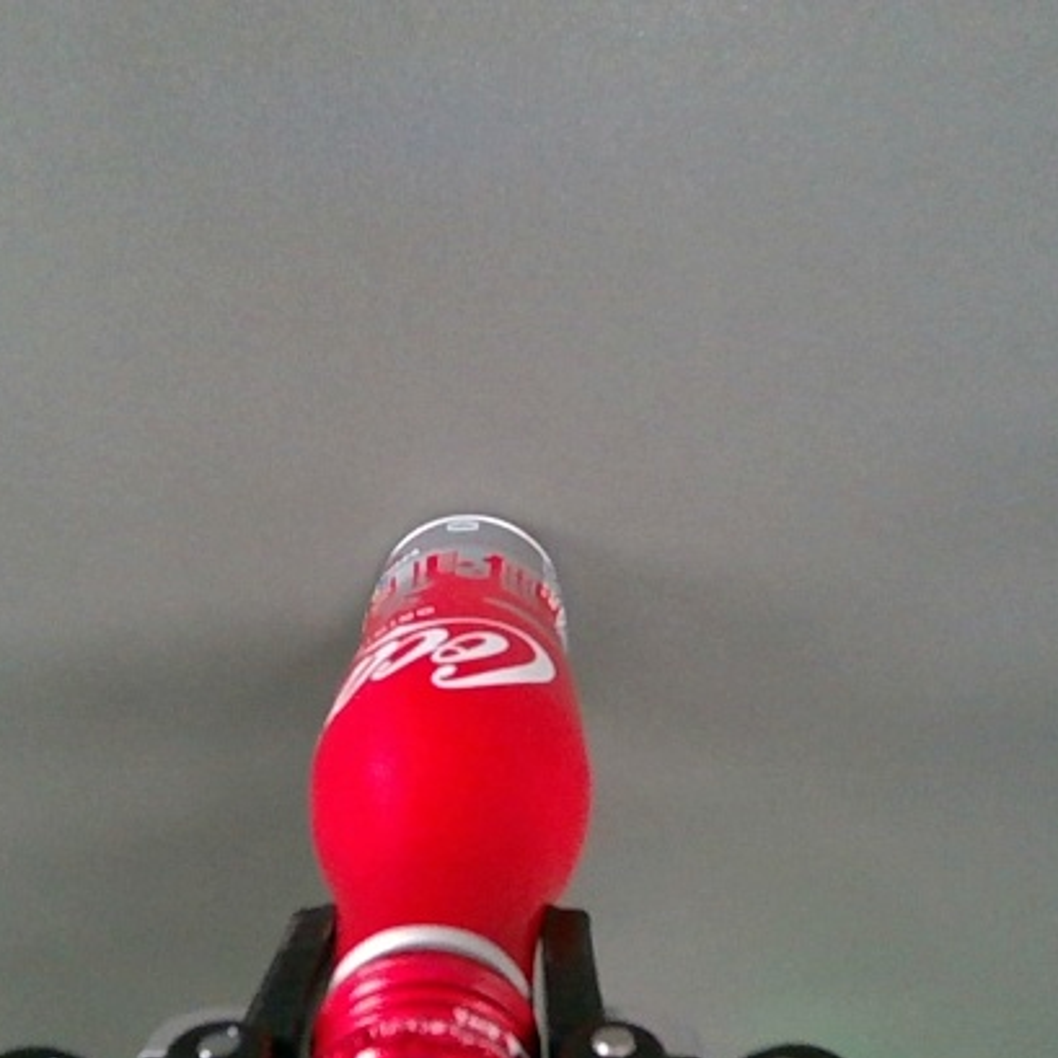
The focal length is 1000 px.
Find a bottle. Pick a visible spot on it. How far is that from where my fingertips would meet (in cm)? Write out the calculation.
Where the fingertips would meet: pixel (427, 965), depth ≈ 15.5 cm
Bottle: pixel (453, 790), depth ≈ 13.8 cm
Ahead = object depth - fingertip depth = 13.8 - 15.5 = -1.7 cm
Right of the fingertips ≈ 0.5 cm
Down from the fingertips ≈ -3.0 cm
Distance = sqrt(ahead^2 + right^2 + down^2) = sqrt((-1.7)^2 + 0.5^2 + (-3.0)^2) = 3.5 cm
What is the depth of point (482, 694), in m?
0.15
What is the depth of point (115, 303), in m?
0.25
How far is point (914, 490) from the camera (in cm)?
28.0
